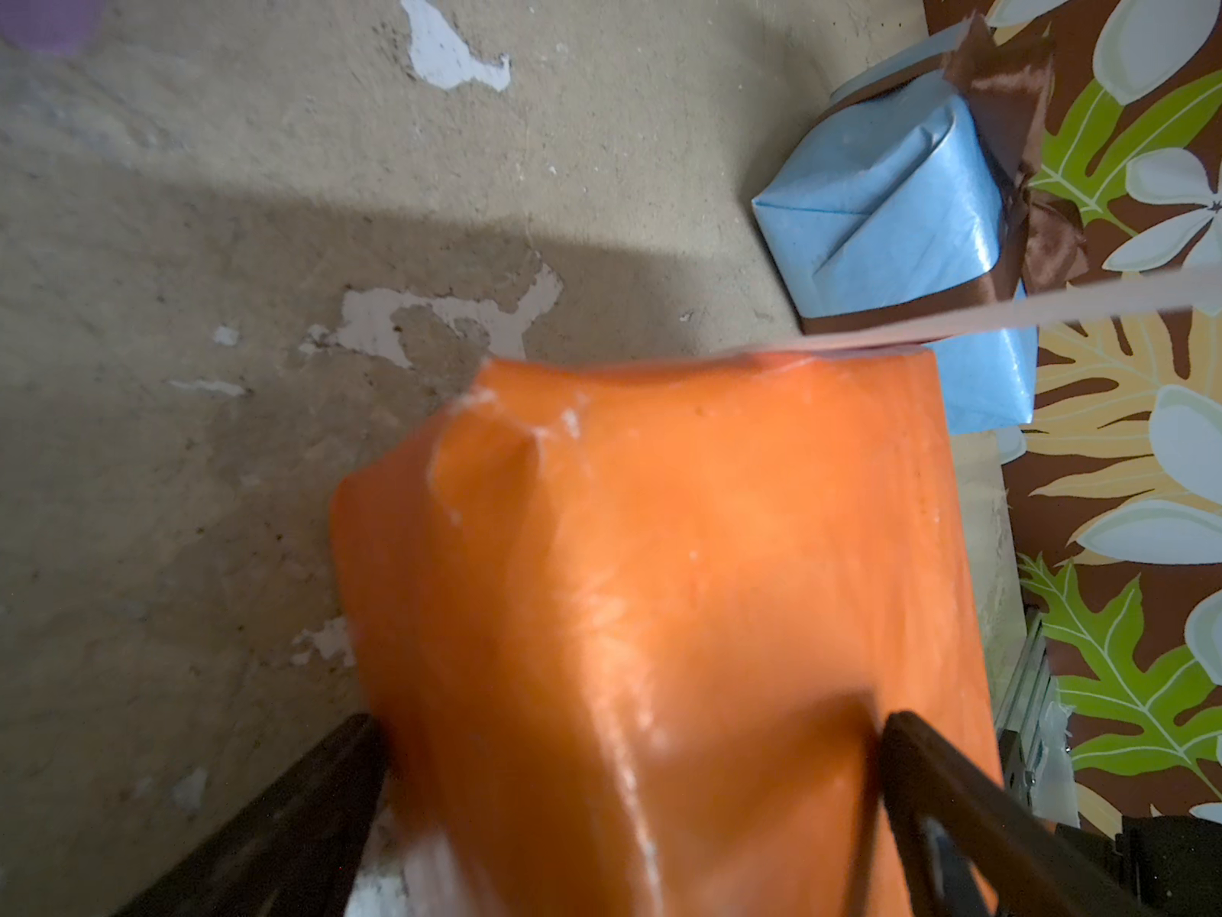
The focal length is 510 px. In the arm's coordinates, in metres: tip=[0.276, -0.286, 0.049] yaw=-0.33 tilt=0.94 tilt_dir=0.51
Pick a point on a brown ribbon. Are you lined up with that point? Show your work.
Brown ribbon: at (1003, 78)
Where the gripper would land if it went straight down: (637, 744)
Error right in the picture ≈ 0.129 m
Error up in the picture ≈ 0.183 m
Picture right, in the arm's axes = (cos(yaw), sin(yaw)) = (cos(-0.33), sin(-0.33)) = (0.946, -0.324)
Picture up, in the arm's axes = (-sin(yaw), cos(yaw)) = (0.324, 0.946)
Move = error right · picture right + error up · picture up = 0.129 · (0.946, -0.324) + 0.183 · (0.324, 0.946) = (0.181, 0.131) m
Goal = tip + move = (0.276, -0.286) + (0.181, 0.131) = (0.457, -0.155) m
Distance to move = √(0.181² + 0.131²) = 0.223 m
Lined up (within 0.02 m)? 0.223 ≥ 0.02, so no
